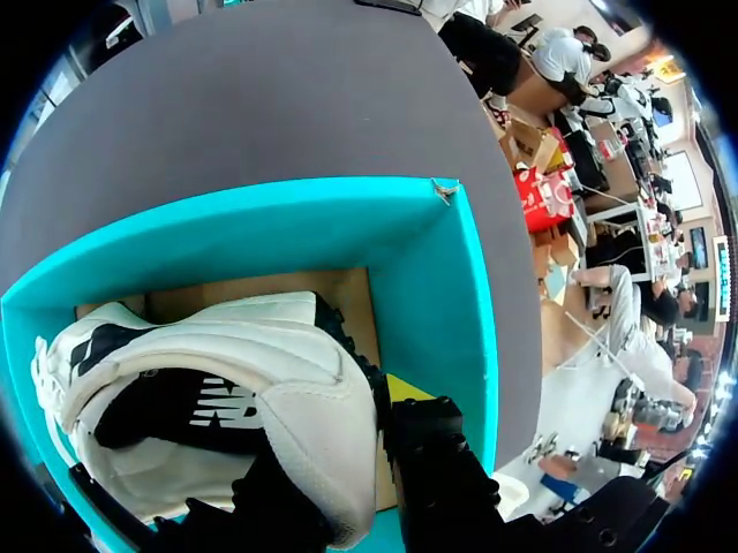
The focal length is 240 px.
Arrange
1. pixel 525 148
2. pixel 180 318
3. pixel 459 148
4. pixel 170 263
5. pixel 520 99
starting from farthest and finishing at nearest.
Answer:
1. pixel 520 99
2. pixel 525 148
3. pixel 459 148
4. pixel 180 318
5. pixel 170 263

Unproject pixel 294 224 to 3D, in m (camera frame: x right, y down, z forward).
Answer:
(-0.027, -0.022, 0.087)

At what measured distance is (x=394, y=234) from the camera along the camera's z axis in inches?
4.72

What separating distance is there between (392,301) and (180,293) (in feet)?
0.590

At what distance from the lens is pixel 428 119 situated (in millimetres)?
253

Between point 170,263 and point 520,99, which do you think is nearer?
point 170,263

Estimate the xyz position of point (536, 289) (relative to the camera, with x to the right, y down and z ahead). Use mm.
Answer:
(232, 11, 275)

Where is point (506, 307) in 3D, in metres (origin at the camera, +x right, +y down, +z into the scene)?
(0.167, 0.030, 0.257)

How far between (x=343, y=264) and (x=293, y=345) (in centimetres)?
11.0

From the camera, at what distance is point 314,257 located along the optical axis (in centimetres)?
15.1

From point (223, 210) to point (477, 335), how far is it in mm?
96

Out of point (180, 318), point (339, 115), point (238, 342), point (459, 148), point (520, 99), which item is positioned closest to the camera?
point (238, 342)

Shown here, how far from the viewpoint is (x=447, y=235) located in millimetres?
90

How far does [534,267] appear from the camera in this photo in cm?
27.7

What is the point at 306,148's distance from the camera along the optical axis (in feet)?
0.694

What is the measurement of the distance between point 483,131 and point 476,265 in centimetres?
32.0

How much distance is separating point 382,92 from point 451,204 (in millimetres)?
263

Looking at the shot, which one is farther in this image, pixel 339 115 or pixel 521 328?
pixel 521 328

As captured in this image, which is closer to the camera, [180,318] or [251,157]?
[180,318]

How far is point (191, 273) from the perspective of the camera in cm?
13.0

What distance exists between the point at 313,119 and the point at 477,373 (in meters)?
0.269

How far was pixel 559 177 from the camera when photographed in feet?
3.197

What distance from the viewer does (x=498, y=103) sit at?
1.042m
